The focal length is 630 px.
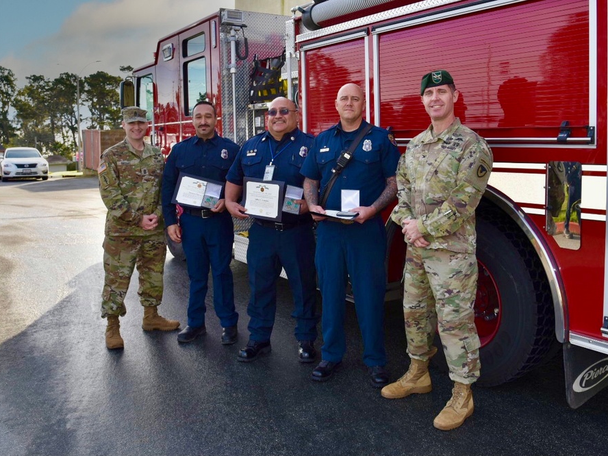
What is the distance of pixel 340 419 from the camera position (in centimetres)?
341

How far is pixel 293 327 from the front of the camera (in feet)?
16.7

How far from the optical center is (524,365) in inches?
137

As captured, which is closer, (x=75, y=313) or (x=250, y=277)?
(x=250, y=277)

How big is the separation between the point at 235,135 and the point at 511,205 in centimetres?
356

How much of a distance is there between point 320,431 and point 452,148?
1.62 meters

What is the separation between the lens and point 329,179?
391 cm

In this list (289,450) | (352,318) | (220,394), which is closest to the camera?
(289,450)

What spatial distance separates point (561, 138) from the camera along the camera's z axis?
3.05 m

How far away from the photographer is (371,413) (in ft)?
11.4

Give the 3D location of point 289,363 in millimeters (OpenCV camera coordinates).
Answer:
(-101, 929, 4281)

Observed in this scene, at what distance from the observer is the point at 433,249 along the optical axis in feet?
11.1

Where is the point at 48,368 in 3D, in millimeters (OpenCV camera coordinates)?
(-1752, 959, 4279)

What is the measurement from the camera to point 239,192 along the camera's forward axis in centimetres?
454

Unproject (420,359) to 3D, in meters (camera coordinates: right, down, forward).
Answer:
(0.68, 0.78, 3.70)

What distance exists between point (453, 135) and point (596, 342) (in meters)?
1.23

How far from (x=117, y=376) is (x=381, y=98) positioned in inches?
98.8

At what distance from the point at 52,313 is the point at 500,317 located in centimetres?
396

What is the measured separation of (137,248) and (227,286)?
0.78 m

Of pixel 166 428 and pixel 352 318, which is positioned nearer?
pixel 166 428

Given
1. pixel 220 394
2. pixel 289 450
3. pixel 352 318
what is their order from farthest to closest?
pixel 352 318, pixel 220 394, pixel 289 450

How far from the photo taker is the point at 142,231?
4.83 m
